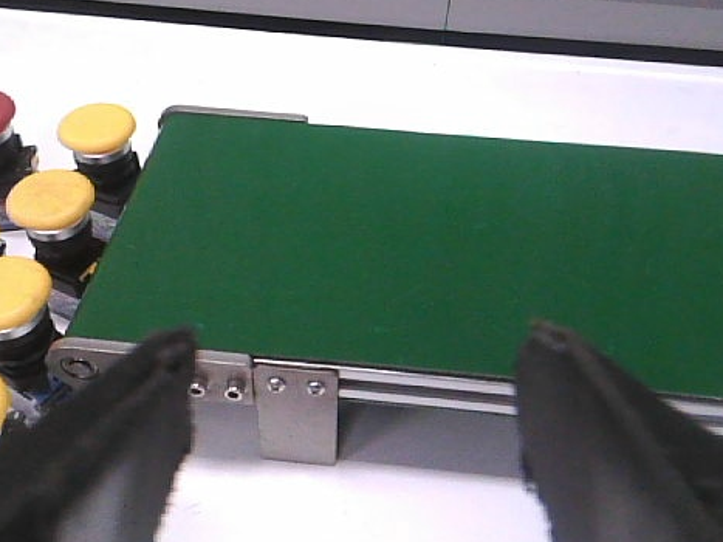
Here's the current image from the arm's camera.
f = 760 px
Input: Relative to the gripper, how far over to the left or right is the green conveyor belt at column 299, row 240? Use a full sentence.
Output: The lateral offset of the green conveyor belt at column 299, row 240 from the gripper fingertips is 24 millimeters left.
Input: Is the gripper going to be short of the green conveyor belt at column 299, row 240 even after moving 95 millimeters in the direction it points?
Output: Yes
